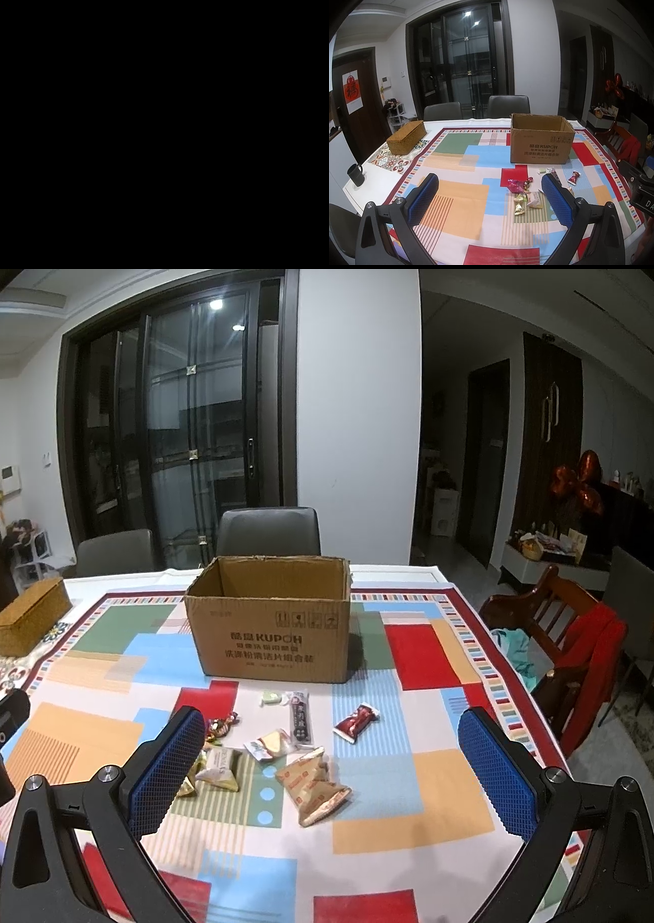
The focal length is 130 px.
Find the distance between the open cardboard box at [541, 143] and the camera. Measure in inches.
16.0
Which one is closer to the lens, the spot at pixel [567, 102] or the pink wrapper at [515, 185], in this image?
pink wrapper at [515, 185]
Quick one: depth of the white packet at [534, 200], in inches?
11.9
